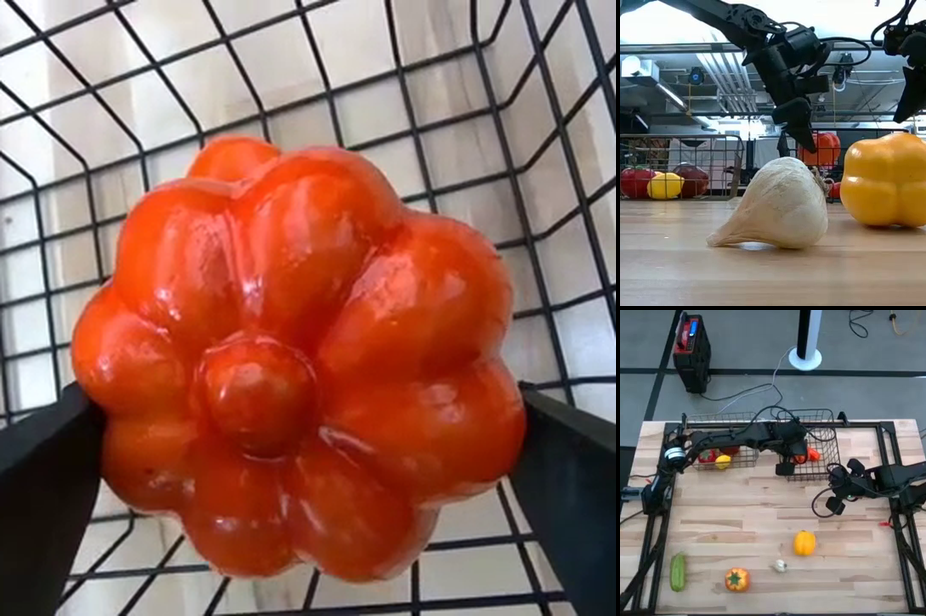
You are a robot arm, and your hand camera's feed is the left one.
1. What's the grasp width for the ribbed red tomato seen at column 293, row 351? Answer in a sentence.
I'd estimate 3 inches.
